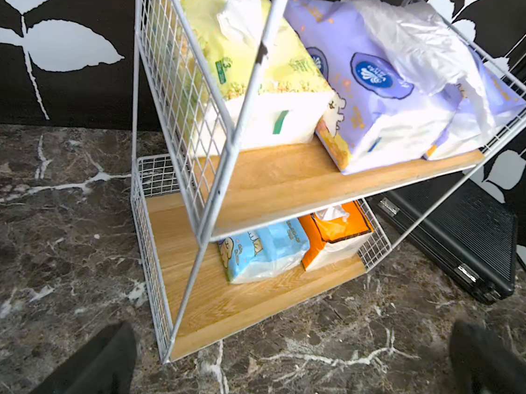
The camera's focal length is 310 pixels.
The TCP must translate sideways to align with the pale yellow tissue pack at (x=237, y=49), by 3.6 centimeters to the left.
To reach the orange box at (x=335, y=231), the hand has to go right.
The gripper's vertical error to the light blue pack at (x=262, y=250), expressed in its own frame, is 17.3 centimeters down.
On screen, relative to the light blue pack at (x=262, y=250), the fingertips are lower.
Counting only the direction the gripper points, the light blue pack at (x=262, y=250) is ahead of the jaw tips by 23.1 centimeters.
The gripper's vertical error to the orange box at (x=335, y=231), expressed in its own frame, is 17.8 centimeters down.
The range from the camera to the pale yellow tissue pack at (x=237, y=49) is 18.4 centimeters.
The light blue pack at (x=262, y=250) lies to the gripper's left.
